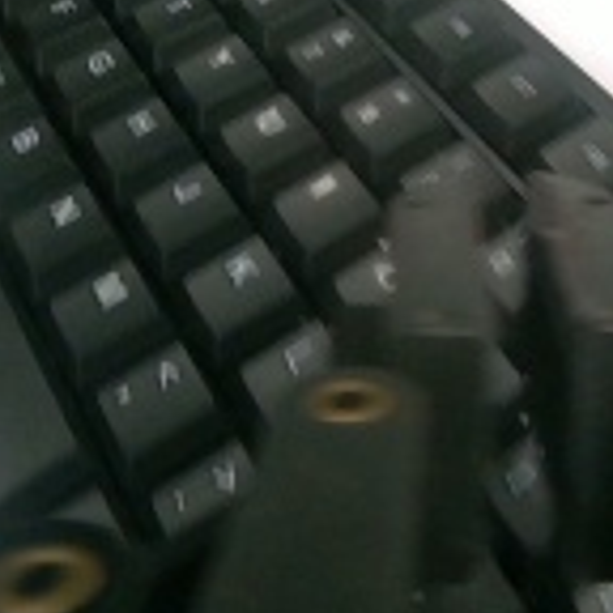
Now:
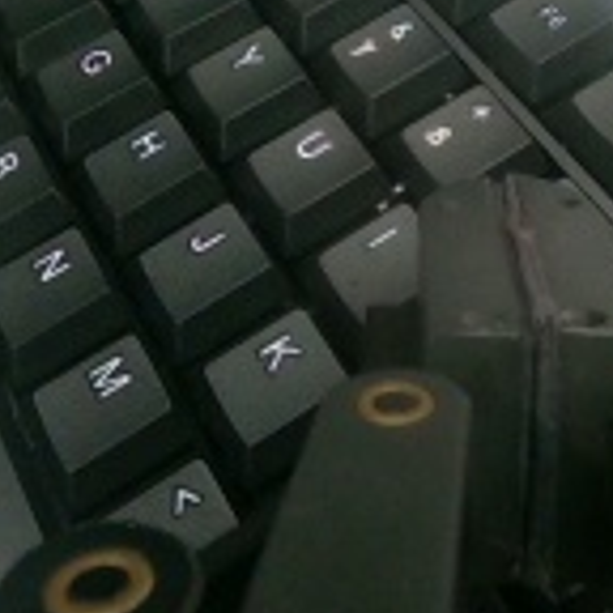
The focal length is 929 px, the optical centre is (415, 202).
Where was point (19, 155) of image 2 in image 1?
[38, 132]
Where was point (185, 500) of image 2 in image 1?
[168, 378]
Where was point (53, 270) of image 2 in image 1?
[66, 217]
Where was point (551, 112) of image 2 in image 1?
[456, 96]
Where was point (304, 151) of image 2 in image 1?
[265, 127]
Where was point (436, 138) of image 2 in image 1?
[368, 116]
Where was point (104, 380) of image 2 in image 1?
[106, 293]
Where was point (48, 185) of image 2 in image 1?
[62, 154]
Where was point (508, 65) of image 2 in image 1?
[425, 63]
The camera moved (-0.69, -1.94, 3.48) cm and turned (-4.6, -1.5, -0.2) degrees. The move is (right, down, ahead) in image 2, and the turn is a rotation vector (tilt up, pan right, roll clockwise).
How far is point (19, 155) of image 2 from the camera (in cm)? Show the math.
In image 1: (38, 132)
Lens distortion: small
With the camera's turn undone = (38, 132) rotated by (4.6, 1.5, 0.2) degrees = (63, 56)
Parallax in y = 56 − 155 = -99 px
Pixels from centre = 56 − 202 = -146 px
Depth = (focal length × move down − pixels from centre × move ahead) ÷ parallax = (929 × (-1.94) − (-146) × 3.48) ÷ (-99) = (-1802.26 − (-508.08)) ÷ (-99) = -1294.18 ÷ (-99) = 13.1 cm
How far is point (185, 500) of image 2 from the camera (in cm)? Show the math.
In image 1: (168, 378)
Lens distortion: small
With the camera's turn undone = (168, 378) rotated by (4.6, 1.5, 0.2) degrees = (196, 300)
Parallax in y = 300 − 500 = -200 px
Pixels from centre = 300 − 202 = 98 px
Depth = (focal length × move down − pixels from centre × move ahead) ÷ parallax = (929 × (-1.94) − 98 × 3.48) ÷ (-200) = (-1802.26 − 341.04) ÷ (-200) = -2143.3 ÷ (-200) = 10.7 cm
